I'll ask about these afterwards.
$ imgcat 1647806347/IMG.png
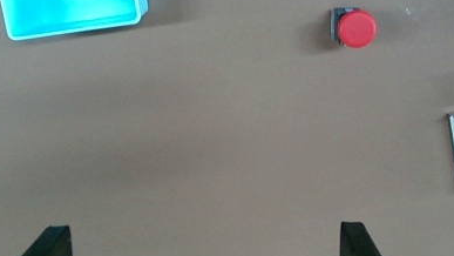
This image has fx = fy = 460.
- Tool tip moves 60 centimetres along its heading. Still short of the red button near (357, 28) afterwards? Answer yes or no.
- no
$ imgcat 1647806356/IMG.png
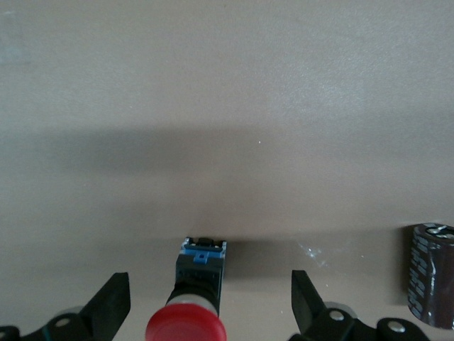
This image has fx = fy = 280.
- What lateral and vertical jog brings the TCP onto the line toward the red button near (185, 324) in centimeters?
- left 0.9 centimetres, down 0.1 centimetres
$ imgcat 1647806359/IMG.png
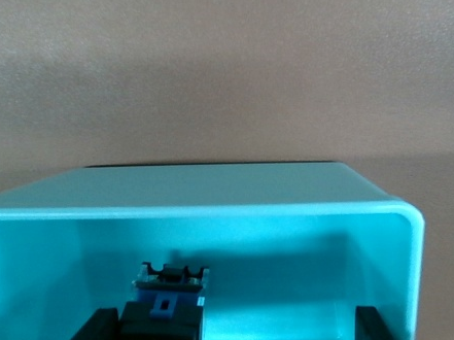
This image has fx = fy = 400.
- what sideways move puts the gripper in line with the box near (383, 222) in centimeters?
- right 5.1 centimetres
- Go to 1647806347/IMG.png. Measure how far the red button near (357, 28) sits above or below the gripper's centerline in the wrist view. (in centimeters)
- up 7.0 centimetres
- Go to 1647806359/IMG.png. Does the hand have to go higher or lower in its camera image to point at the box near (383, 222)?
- up
